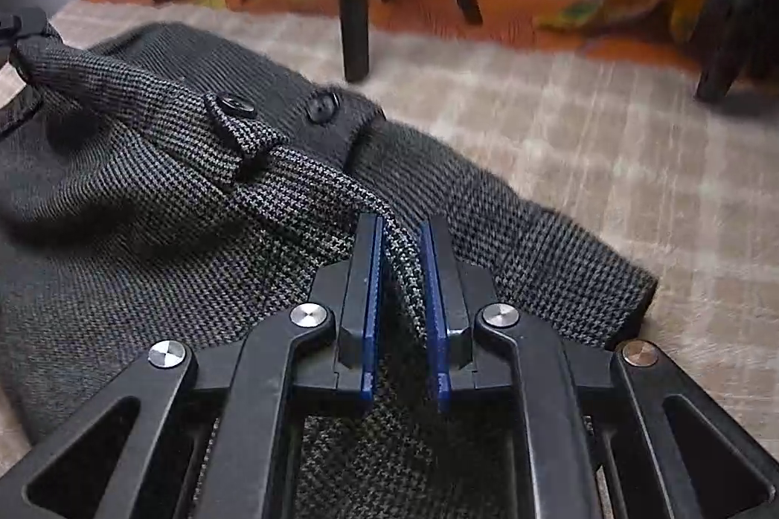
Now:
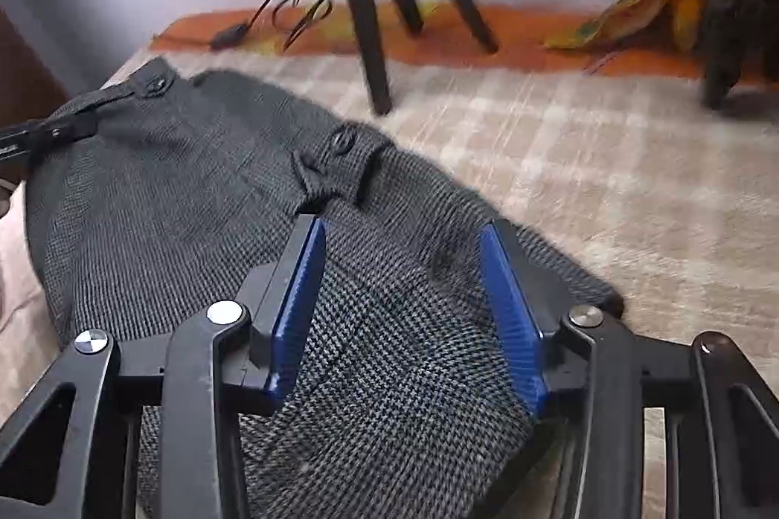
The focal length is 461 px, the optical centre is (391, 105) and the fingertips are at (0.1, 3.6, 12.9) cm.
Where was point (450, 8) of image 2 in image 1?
out of view
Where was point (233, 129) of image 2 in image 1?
[190, 89]
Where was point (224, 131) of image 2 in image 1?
[181, 91]
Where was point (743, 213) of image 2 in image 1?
[746, 207]
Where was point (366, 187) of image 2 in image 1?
[352, 161]
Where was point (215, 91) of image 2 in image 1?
[161, 47]
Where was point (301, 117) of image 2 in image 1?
[266, 78]
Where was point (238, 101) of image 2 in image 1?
[189, 59]
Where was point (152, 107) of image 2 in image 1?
[92, 61]
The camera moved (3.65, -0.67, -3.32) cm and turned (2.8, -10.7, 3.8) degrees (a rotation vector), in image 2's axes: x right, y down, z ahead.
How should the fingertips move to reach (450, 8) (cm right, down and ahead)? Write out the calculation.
Match in image 1: out of view, so can't triangulate
Depth by eye ≈ 36.1 cm
Right of the camera = (x - centre x) · depth / focal length = (450 - 391) · 36.1 / 461 = 4.6 cm
Down from the camera = (y - centre y) · depth / focal length = (8 - 105) · 36.1 / 461 = -7.6 cm
Offset = (right, down, depth) - fingertips = (4.6, -7.6, 36.1) - (0.1, 3.6, 12.9) = (4.5, -11.2, 23.2) cm
Between the fingers? no
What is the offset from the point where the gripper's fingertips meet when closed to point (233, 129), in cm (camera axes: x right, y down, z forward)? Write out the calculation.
Match in image 1: (190, 89)
Lens distortion: too large to triangulate
Depth by eye ≈ 27.4 cm
Right of the camera ≈ -9.8 cm
Down from the camera ≈ 1.5 cm
Offset = (right, down, depth) - fingertips = (-9.8, 1.5, 27.4) - (0.1, 3.6, 12.9) = (-9.9, -2.1, 14.5) cm
Between the fingers? no
